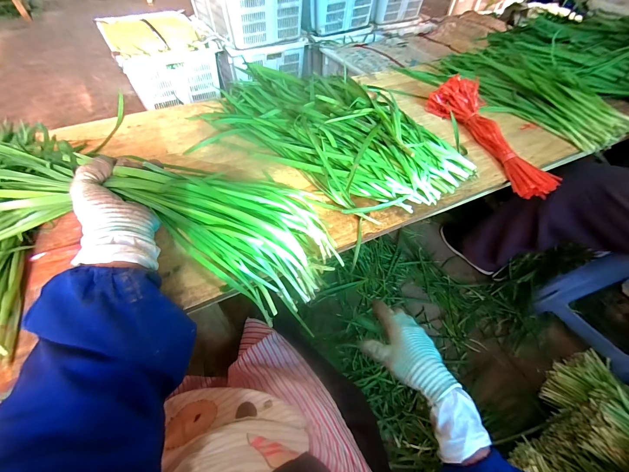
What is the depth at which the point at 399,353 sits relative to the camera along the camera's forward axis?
36.7 centimetres

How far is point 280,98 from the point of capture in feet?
1.767

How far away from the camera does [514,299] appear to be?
3.302 feet

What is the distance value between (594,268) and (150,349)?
1180mm

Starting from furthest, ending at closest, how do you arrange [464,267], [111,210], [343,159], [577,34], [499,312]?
[464,267]
[499,312]
[577,34]
[343,159]
[111,210]

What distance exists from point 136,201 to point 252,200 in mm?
126

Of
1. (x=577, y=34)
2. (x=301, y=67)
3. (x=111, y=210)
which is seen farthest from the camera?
(x=301, y=67)

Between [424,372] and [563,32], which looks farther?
[563,32]

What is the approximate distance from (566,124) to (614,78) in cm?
33.7

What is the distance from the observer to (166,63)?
4.461 ft

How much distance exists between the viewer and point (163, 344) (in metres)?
0.253

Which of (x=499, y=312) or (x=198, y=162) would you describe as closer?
(x=198, y=162)

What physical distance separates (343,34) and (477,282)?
1596mm

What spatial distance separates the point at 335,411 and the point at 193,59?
170.2 cm

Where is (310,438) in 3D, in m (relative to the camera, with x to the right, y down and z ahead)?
(-0.005, 0.253, 0.336)

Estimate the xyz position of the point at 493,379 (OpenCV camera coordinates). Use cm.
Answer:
(59.6, 48.0, 90.0)

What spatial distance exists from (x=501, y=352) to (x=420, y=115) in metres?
0.852

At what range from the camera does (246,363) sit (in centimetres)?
47.1

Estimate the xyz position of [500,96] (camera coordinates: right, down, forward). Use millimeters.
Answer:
(453, -339, 655)

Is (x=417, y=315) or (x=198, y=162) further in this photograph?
(x=417, y=315)

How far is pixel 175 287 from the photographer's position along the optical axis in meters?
0.327

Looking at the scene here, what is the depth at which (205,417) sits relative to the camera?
1.283ft

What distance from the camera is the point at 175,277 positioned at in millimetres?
336
